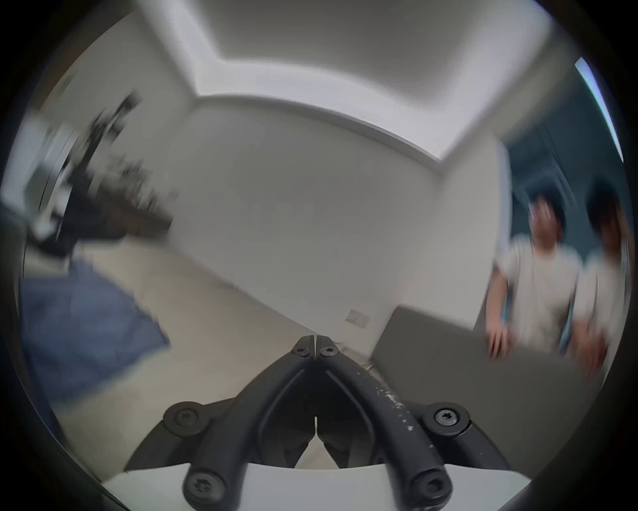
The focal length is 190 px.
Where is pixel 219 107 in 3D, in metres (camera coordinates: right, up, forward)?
(-1.269, 1.877, 1.682)

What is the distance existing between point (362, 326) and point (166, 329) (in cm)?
134.1

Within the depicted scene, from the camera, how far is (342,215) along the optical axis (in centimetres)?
153.2

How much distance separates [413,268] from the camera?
1481 mm

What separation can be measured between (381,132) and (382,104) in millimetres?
289

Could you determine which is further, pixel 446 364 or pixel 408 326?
pixel 408 326

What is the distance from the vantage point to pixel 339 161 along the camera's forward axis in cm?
158.7

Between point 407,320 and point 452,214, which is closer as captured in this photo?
point 407,320

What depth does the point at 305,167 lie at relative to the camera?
1580 mm

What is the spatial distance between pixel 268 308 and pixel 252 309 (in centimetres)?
23.4

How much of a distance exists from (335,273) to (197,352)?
3.759 ft

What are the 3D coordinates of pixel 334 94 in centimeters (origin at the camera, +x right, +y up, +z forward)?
(15.3, 158.1, 140.4)

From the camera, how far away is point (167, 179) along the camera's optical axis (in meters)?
1.583

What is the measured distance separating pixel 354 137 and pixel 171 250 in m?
1.982

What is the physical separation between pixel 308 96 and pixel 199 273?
6.375 feet

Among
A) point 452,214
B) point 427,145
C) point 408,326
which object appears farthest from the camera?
point 427,145

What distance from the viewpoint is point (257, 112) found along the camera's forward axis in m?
1.661

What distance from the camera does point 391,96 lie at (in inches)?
48.98

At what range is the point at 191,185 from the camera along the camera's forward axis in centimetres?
157.0

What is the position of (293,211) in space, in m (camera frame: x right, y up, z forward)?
(-0.216, 0.375, 1.535)

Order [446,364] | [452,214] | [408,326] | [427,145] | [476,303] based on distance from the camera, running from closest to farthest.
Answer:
[446,364], [476,303], [408,326], [452,214], [427,145]

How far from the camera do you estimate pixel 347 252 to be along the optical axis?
4.920ft

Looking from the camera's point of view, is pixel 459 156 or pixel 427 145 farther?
pixel 427 145
